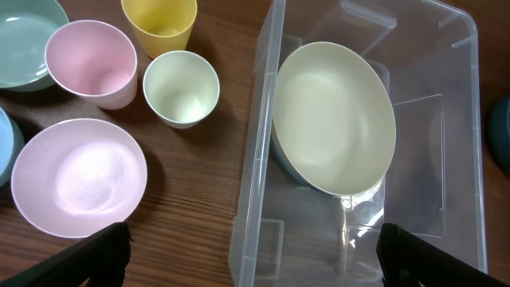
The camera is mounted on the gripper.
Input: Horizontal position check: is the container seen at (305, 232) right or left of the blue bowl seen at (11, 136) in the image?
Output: Right.
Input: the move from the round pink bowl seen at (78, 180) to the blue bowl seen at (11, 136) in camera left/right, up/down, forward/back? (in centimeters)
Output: 3.1 cm to the left, then 4.9 cm up, then 4.7 cm back.
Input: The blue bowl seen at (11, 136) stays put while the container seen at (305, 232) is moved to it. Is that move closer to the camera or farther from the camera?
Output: Closer.
